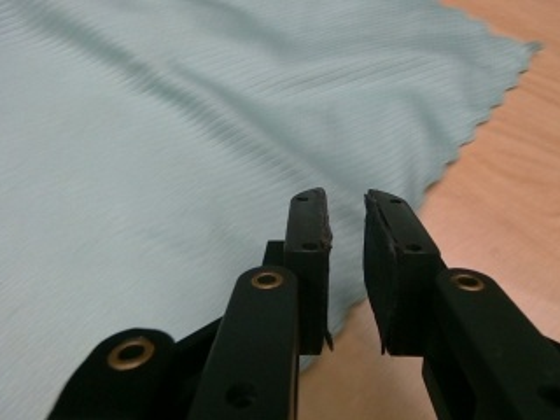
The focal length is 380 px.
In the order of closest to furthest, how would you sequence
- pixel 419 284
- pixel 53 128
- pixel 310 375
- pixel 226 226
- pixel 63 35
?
1. pixel 419 284
2. pixel 310 375
3. pixel 226 226
4. pixel 53 128
5. pixel 63 35

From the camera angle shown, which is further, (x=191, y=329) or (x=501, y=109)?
(x=501, y=109)

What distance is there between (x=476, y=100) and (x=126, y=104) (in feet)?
0.484

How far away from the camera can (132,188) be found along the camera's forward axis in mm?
146

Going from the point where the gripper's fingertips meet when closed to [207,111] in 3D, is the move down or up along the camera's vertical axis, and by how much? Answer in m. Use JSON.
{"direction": "up", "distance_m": 0.047}

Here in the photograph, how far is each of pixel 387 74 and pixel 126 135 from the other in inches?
4.41

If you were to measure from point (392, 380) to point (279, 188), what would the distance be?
0.075 m

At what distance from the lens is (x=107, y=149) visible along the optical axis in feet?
0.505

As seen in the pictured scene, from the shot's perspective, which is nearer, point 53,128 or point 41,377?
point 41,377

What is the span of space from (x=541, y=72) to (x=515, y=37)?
0.023 m

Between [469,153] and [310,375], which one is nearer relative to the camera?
[310,375]

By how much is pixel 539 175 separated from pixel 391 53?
0.083 meters

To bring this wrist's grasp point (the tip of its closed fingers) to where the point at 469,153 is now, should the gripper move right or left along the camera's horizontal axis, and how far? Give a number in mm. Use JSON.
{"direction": "right", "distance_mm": 56}

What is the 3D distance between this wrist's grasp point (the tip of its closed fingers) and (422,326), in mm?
42

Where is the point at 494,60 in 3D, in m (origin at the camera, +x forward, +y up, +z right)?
(0.164, 0.068, 0.098)

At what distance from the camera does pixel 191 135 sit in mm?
155

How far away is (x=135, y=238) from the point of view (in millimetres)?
137

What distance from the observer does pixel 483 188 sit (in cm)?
13.7

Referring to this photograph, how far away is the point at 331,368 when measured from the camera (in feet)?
0.376

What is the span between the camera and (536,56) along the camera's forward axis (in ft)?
0.538

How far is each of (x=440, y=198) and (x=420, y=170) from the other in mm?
13

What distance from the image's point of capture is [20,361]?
0.123 meters

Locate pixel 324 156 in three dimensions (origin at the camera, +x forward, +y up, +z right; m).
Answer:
(0.147, 0.021, 0.018)

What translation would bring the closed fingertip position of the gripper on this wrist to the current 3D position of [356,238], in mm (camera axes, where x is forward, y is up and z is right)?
(12, -3, 6)

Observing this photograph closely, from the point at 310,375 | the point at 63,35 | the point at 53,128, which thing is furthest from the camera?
the point at 63,35

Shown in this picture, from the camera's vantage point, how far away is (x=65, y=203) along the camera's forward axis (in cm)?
14.5

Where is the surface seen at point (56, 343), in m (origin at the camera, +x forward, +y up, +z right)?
(0.124, -0.042, -0.069)
